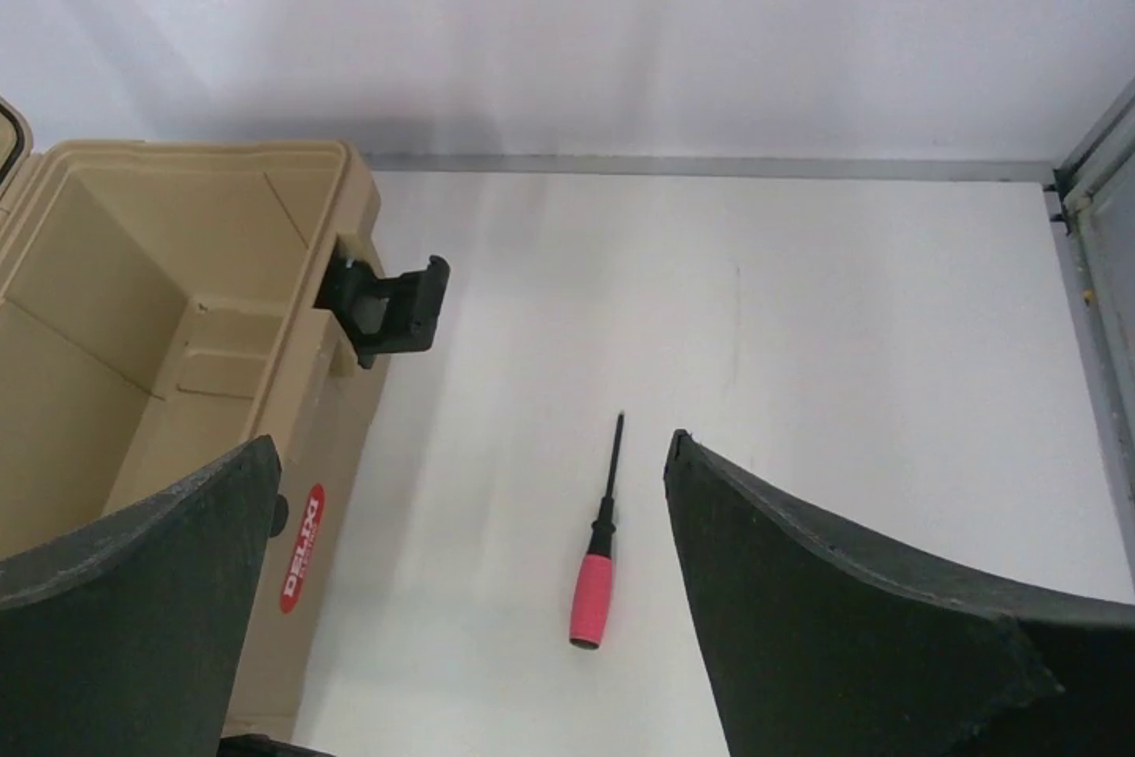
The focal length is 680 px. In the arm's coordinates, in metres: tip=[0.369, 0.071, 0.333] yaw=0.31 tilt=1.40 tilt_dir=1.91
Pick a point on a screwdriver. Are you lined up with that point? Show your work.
Screwdriver: at (591, 603)
Where the gripper would land if lowered straight down: (566, 646)
Gap right in the picture ≈ 0.019 m
Gap up in the picture ≈ 0.022 m
Picture right, in the arm's axes = (cos(yaw), sin(yaw)) = (cos(0.31), sin(0.31)) = (0.952, 0.305)
Picture up, in the arm's axes = (-sin(yaw), cos(yaw)) = (-0.305, 0.952)
Move = gap right × picture right + gap up × picture up = 0.019 × (0.952, 0.305) + 0.022 × (-0.305, 0.952) = (0.011, 0.027) m
Target = tip + move = (0.369, 0.071) + (0.011, 0.027) = (0.380, 0.098) m
Length of the move = √(0.011² + 0.027²) = 0.029 m
Lined up (within 0.02 m)? 0.029 ≥ 0.02, so no
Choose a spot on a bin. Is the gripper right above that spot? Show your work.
Bin: at (76, 327)
Where the gripper would land if lowered straight down: (566, 646)
Gap right in the picture ≈ -0.322 m
Gap up in the picture ≈ 0.203 m
Picture right, in the arm's axes = (cos(yaw), sin(yaw)) = (cos(0.31), sin(0.31)) = (0.952, 0.305)
Picture up, in the arm's axes = (-sin(yaw), cos(yaw)) = (-0.305, 0.952)
Move = gap right × picture right + gap up × picture up = -0.322 × (0.952, 0.305) + 0.203 × (-0.305, 0.952) = (-0.368, 0.095) m
Target = tip + move = (0.369, 0.071) + (-0.368, 0.095) = (0.001, 0.166) m
Length of the move = √((-0.368)² + 0.095²) = 0.380 m
Lined up (within 0.02 m)? 0.380 ≥ 0.02, so no
